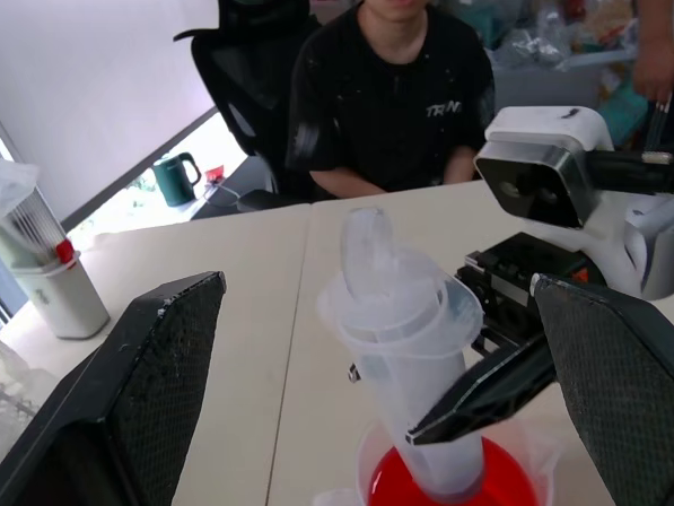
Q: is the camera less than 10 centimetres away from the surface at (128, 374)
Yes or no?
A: yes
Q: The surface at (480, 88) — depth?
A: roughly 101.1 centimetres
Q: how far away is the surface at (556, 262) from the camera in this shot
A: roughly 18.6 centimetres
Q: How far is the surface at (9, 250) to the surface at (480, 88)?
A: roughly 94.4 centimetres
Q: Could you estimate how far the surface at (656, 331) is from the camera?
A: roughly 6.8 centimetres
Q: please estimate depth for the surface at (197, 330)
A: roughly 8.4 centimetres
